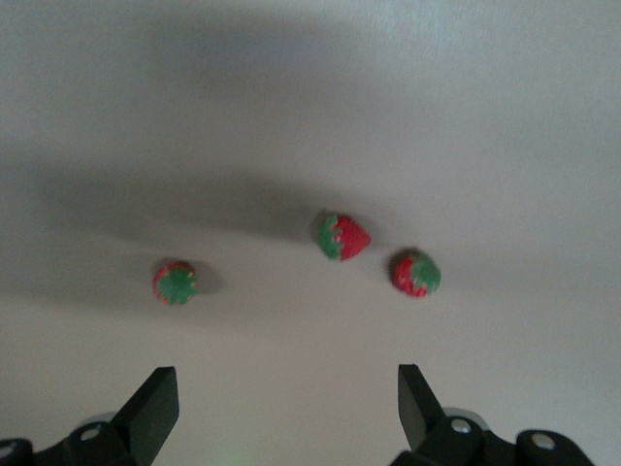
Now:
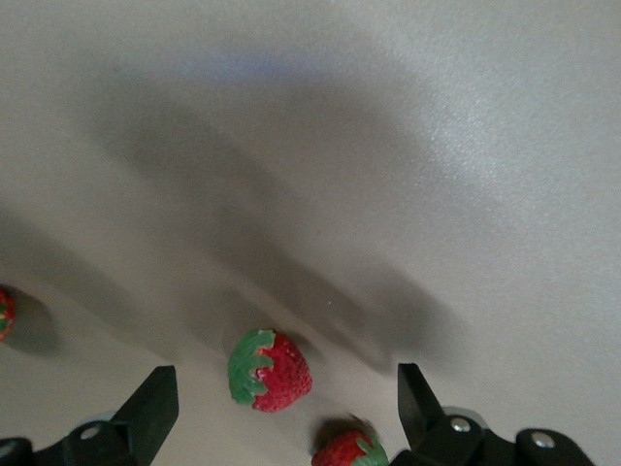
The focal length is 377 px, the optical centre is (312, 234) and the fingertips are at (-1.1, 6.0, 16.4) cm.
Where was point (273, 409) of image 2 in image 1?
[355, 257]
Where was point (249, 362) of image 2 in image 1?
[329, 235]
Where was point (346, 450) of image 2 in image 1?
[407, 265]
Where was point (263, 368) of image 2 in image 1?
[337, 235]
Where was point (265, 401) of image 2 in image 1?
[348, 254]
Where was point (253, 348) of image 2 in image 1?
[329, 229]
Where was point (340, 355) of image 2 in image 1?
[383, 217]
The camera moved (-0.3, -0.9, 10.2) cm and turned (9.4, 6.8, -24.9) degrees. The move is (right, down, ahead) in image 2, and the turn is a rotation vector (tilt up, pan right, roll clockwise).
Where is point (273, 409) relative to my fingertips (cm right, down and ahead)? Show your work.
Match in image 1: (355, 257)
Lens distortion: small
Corrected for the turn = (355, 257) rotated by (-9.4, -6.8, 24.9) degrees = (284, 325)
Parallax in y = 325 − 409 = -84 px
Pixels from centre = 325 − 234 = 91 px
Depth = (focal length × move down − pixels from centre × move ahead) / parallax = (377 × (-0.9) − 91 × 10.2) / (-84) = (-339.3 − 928.2) / (-84) = -1267.5 / (-84) = 15.1 cm
Right of the camera = (x − centre x) × depth / focal length = (273 − 312) × 15.1 / 377 = -1.6 cm
Down from the camera = (y − centre y) × depth / focal length = (409 − 234) × 15.1 / 377 = 7.0 cm
Offset = (right, down, depth) − fingertips = (-1.6, 7.0, 15.1) − (-1.1, 6.0, 16.4) = (-0.5, 1.0, -1.3) cm
Between the fingers? yes
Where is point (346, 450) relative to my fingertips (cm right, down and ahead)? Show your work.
Match in image 1: (407, 265)
Lens distortion: small
Corrected for the turn = (407, 265) rotated by (-9.4, -6.8, 24.9) degrees = (329, 354)
Parallax in y = 354 − 450 = -96 px
Pixels from centre = 354 − 234 = 120 px
Depth = (focal length × move down − pixels from centre × move ahead) / parallax = (377 × (-0.9) − 120 × 10.2) / (-96) = (-339.3 − 1224) / (-96) = -1563.3 / (-96) = 16.3 cm
Right of the camera = (x − centre x) × depth / focal length = (346 − 312) × 16.3 / 377 = 1.5 cm
Down from the camera = (y − centre y) × depth / focal length = (450 − 234) × 16.3 / 377 = 9.3 cm
Offset = (right, down, depth) − fingertips = (1.5, 9.3, 16.3) − (-1.1, 6.0, 16.4) = (2.6, 3.3, -0.1) cm
Between the fingers? no
